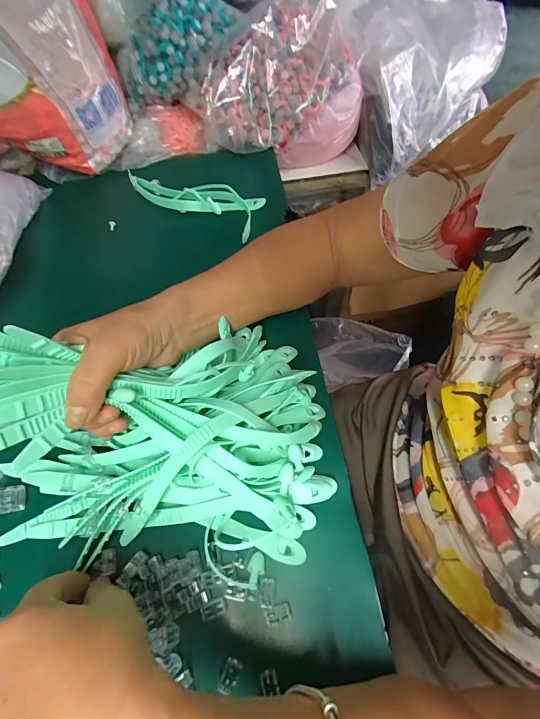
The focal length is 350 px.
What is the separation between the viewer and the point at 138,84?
1.687 feet

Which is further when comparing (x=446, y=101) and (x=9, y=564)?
(x=446, y=101)

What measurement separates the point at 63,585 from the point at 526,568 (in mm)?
300

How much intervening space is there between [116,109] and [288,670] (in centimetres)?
63.1

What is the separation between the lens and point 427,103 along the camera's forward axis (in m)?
0.590

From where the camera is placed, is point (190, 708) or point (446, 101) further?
point (446, 101)

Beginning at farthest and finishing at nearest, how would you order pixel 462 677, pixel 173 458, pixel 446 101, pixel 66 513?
pixel 446 101, pixel 462 677, pixel 66 513, pixel 173 458

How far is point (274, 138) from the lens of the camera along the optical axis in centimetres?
50.0

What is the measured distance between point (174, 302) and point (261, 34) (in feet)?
1.512

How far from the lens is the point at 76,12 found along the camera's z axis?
399 millimetres

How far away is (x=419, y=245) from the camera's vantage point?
10.63 inches

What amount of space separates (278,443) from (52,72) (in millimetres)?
498

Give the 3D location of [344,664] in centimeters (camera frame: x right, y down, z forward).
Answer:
(4.8, 19.6, 22.5)

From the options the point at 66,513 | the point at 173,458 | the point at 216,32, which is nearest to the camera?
the point at 173,458

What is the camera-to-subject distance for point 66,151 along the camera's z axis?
457 mm

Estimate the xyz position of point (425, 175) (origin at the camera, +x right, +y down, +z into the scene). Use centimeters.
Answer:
(11.3, -13.4, 25.5)

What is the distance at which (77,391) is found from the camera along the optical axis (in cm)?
21.5

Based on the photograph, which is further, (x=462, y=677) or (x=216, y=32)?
(x=216, y=32)

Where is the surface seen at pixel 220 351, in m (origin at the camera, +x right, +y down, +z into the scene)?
(-0.038, -0.006, 0.269)

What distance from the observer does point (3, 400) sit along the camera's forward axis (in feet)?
0.654

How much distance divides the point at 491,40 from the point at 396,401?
2.187ft

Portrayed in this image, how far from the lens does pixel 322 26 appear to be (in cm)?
49.6

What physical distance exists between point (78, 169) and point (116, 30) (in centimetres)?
19.3
